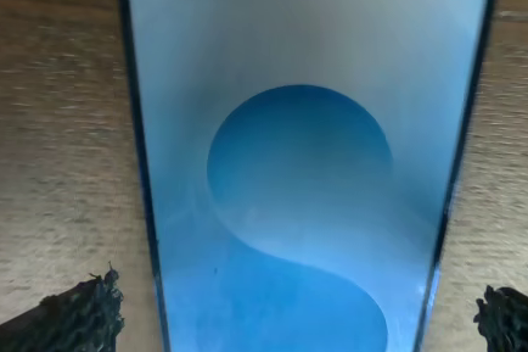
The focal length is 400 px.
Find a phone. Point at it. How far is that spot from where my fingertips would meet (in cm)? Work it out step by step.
Where the fingertips would meet: pixel (304, 305), depth ≈ 9.5 cm
Phone: pixel (303, 48), depth ≈ 9.0 cm
Ahead = object depth − fingertip depth = 9.0 − 9.5 = -0.5 cm
Right of the fingertips ≈ 0.0 cm
Down from the fingertips ≈ -6.0 cm
Distance = √(ahead² + right² + down²) = √((-0.5)² + 0.0² + (-6.0)²) = 6.0 cm
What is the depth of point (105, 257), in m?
0.11
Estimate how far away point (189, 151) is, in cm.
9.9
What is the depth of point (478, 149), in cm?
10.4
